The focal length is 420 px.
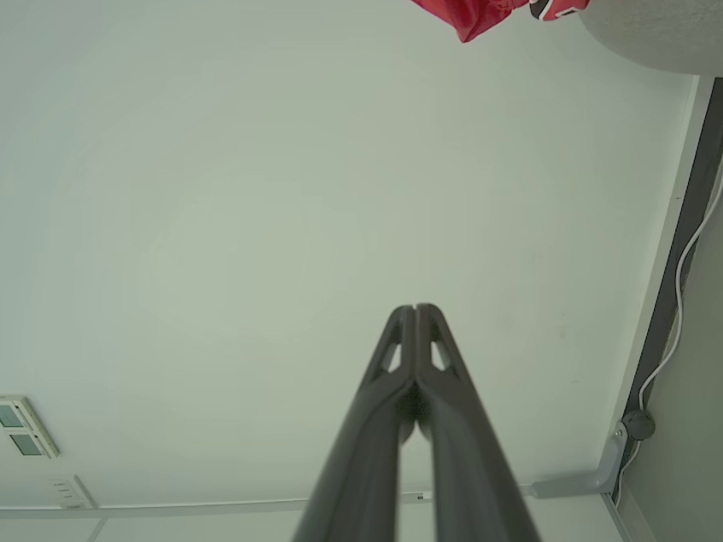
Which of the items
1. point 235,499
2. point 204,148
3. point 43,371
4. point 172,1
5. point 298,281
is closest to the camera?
point 172,1

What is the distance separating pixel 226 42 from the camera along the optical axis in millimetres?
506

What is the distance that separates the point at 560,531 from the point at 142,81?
98.1cm

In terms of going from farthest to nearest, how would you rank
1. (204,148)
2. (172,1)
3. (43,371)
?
(43,371)
(204,148)
(172,1)

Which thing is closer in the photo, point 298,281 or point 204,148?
point 204,148

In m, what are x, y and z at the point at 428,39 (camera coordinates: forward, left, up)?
(0.502, -0.080, 0.277)

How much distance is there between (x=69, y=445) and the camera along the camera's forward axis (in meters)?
0.813

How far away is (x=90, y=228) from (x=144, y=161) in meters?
0.133

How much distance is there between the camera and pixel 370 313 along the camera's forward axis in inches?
26.72

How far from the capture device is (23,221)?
61.5cm

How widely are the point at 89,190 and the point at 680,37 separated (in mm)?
656

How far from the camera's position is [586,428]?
76.7 cm

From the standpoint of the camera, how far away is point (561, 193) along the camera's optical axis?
1.895 ft

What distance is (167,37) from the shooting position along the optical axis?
50.6 centimetres

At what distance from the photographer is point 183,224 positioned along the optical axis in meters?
0.608

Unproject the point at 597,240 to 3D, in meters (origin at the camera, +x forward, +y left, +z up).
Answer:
(0.604, -0.357, 0.047)

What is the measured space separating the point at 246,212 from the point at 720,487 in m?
0.786

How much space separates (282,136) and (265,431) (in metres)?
0.526

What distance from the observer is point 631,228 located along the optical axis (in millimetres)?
592

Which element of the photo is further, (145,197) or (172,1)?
(145,197)

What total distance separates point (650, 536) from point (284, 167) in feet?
2.971

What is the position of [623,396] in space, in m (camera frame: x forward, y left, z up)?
(0.717, -0.479, -0.229)

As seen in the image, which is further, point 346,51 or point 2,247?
point 2,247
